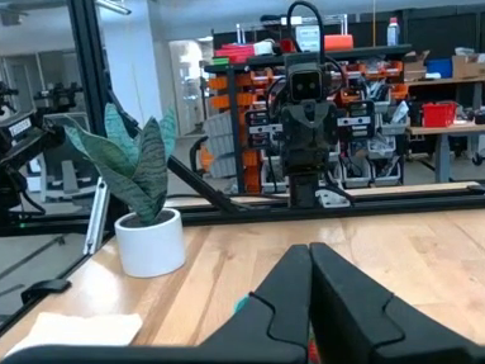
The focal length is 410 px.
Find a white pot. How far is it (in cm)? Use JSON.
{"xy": [151, 245], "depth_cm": 56.7}
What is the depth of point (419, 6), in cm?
444.0
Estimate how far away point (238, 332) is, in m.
0.061
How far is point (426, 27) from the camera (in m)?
4.261
